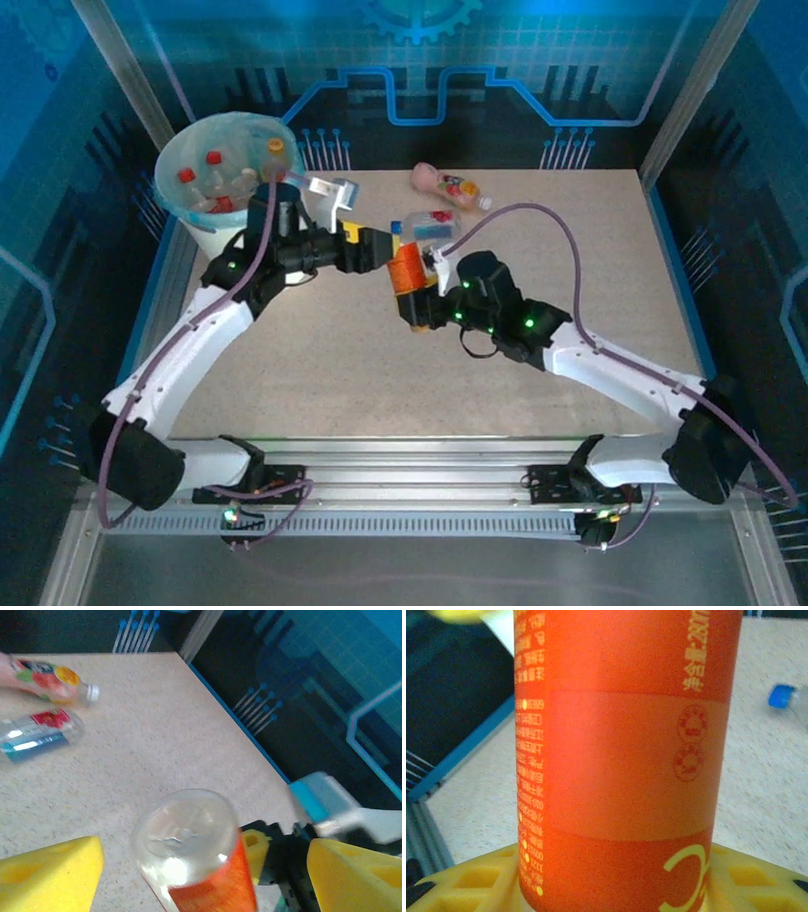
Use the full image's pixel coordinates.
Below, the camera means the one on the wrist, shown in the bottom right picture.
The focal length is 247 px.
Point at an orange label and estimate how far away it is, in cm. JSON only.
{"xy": [619, 761], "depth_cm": 4.7}
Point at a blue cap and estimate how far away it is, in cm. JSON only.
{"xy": [783, 695], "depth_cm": 31.9}
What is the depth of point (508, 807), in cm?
43.1
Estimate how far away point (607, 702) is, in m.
0.05
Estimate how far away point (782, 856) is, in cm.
25.8
